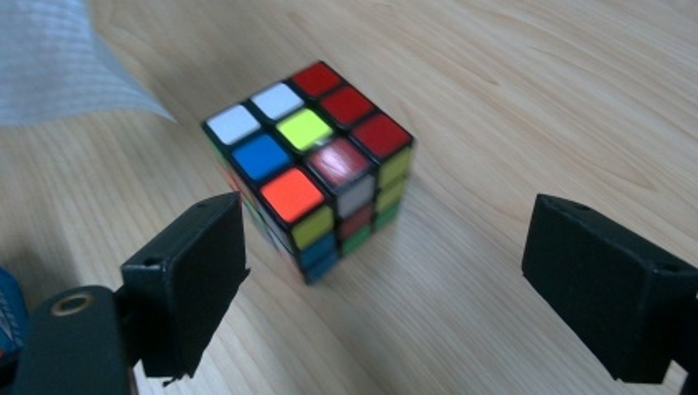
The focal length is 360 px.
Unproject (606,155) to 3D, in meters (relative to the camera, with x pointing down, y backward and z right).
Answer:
(-0.022, -0.190, 0.138)

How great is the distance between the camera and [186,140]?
0.197 m

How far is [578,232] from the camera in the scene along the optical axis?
0.252 ft

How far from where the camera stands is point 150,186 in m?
0.182

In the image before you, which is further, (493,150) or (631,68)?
(631,68)

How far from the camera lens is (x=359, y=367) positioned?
13.7 centimetres

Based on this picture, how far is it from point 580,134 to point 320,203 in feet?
0.547

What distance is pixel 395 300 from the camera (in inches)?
5.94

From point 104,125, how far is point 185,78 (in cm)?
5.4

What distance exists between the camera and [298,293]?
0.153 m

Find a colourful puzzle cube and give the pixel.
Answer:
(318, 155)

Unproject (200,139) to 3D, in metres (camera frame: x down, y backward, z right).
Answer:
(-0.032, -0.198, -0.082)

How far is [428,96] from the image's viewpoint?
21.3 cm

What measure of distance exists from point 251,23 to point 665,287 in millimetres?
267

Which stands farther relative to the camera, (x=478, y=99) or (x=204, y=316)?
(x=478, y=99)

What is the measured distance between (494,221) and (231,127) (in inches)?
4.90

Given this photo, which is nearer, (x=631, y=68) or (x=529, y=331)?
(x=529, y=331)

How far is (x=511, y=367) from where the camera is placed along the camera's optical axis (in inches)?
5.39
